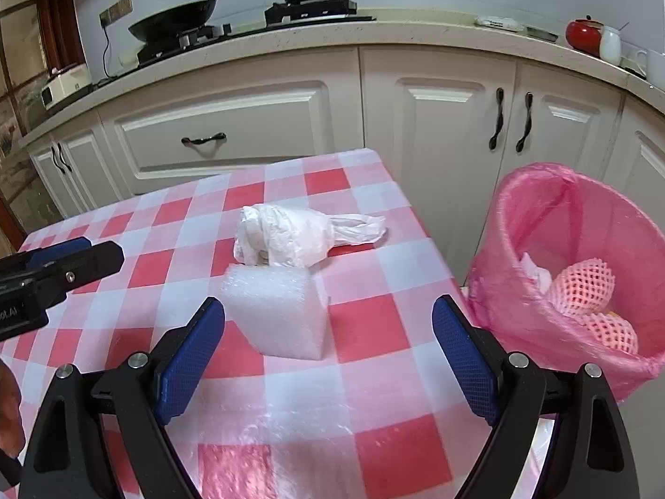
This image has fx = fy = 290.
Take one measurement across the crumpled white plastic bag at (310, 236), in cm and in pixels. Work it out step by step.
Actual size ≈ 13.5 cm
Edge pixels: (236, 233), (379, 240)
Size in the image = √((379 - 236)² + (240 - 233)²) = 143 px
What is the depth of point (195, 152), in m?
0.65
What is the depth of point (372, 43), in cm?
42.5
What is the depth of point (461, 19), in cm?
73.8
